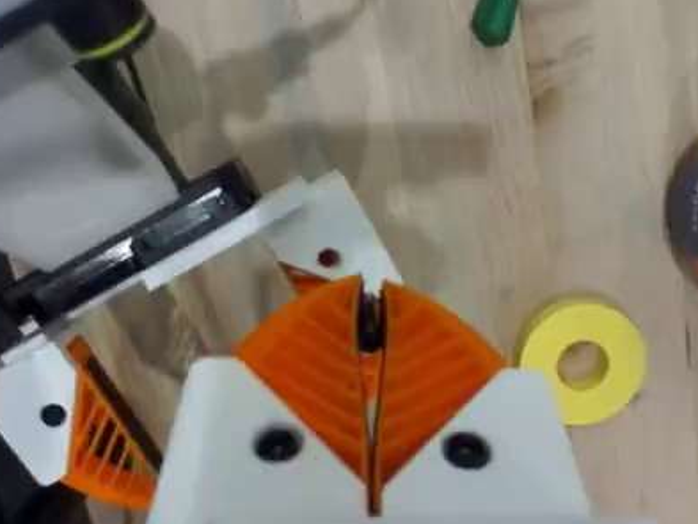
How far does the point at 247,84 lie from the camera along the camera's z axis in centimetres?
41.6

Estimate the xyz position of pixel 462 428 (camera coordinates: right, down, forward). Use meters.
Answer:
(0.024, 0.036, 0.139)

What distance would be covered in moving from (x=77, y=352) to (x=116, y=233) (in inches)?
2.69

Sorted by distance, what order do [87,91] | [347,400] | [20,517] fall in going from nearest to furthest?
1. [347,400]
2. [87,91]
3. [20,517]

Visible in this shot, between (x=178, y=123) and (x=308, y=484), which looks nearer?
(x=308, y=484)

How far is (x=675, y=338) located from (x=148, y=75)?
0.403 metres

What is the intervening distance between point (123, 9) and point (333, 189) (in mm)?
130

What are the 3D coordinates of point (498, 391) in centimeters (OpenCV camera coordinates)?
(3.5, 3.0, 15.1)

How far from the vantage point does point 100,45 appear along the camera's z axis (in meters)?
0.134

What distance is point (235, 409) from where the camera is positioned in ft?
0.485

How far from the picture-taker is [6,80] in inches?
5.94

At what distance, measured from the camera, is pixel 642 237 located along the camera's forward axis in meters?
0.448

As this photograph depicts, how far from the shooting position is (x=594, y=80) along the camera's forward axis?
42.7 cm

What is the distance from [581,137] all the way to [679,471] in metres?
0.263

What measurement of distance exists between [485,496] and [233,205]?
15.3 centimetres

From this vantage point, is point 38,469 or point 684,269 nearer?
point 38,469

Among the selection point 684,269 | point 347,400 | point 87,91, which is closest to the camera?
point 347,400

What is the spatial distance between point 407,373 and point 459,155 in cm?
29.3

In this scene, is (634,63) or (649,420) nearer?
(634,63)

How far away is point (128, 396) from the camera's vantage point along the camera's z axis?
1.480ft

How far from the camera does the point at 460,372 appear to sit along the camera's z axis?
0.532 feet

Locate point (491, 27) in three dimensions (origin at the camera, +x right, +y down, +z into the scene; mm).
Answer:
(86, -142, 394)

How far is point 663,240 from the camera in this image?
1.475ft
